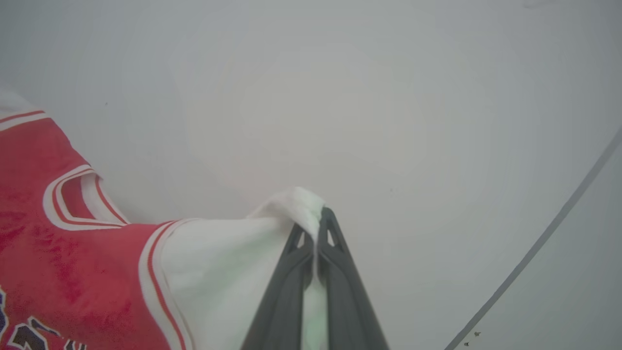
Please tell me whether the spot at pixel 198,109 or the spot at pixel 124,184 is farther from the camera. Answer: spot at pixel 124,184
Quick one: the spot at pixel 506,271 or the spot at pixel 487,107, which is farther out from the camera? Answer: spot at pixel 506,271
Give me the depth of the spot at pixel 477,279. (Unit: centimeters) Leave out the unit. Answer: 42.9
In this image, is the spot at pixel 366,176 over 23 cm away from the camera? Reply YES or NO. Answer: YES
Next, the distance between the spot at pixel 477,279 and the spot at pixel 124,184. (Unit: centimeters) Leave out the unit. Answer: 67.6
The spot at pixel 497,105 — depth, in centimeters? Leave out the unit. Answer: 34.8
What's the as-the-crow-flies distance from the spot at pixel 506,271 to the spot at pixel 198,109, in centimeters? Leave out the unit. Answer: 59.5
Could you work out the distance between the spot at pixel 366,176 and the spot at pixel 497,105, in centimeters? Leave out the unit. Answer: 21.8
